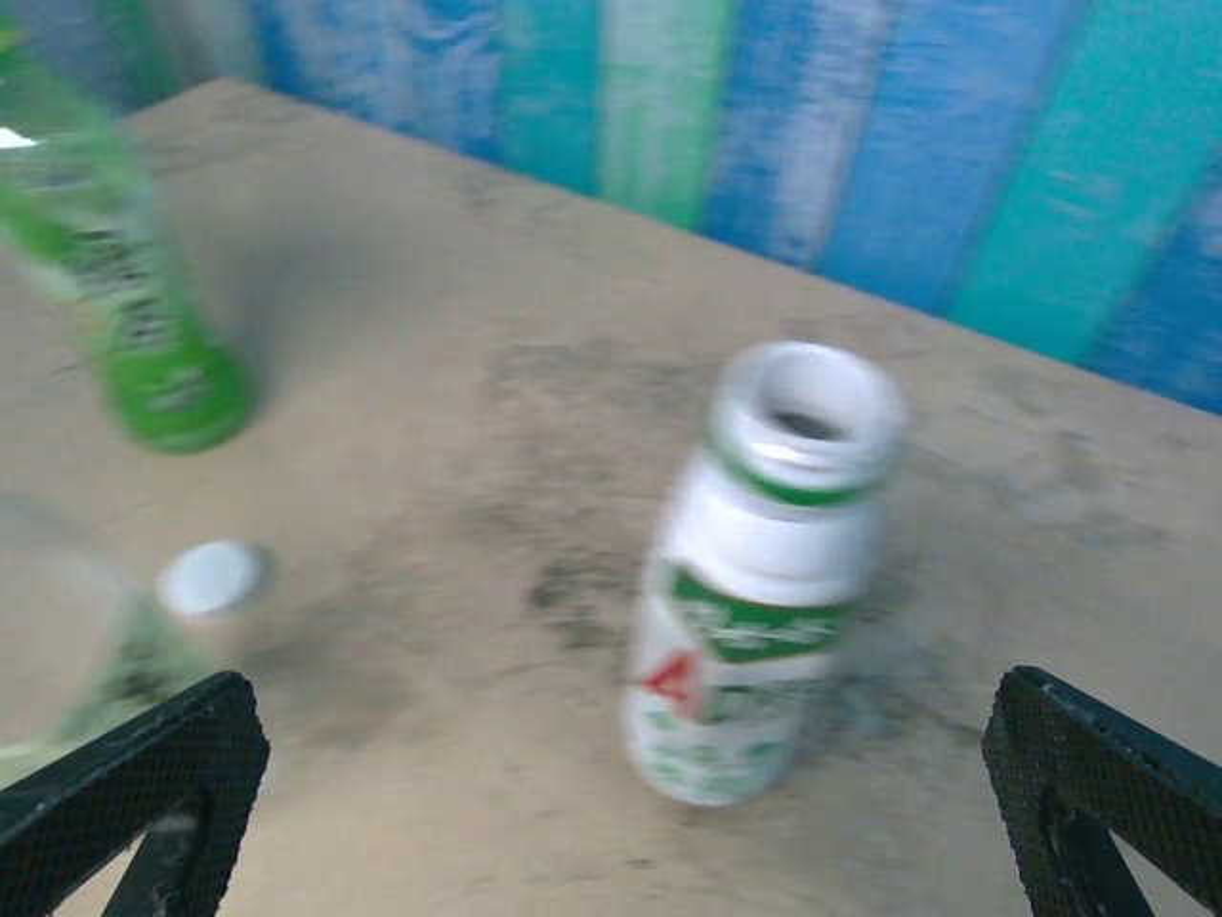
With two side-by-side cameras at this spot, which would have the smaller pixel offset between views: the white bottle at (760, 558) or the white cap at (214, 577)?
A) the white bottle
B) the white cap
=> B
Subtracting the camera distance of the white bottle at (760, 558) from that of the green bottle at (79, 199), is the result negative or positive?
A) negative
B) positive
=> B
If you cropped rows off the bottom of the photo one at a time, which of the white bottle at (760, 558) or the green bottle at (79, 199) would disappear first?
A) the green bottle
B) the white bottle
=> B
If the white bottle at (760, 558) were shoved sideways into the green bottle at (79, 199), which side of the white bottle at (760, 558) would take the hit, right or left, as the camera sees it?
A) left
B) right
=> A
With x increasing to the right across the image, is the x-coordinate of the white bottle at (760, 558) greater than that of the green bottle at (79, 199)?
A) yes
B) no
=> A
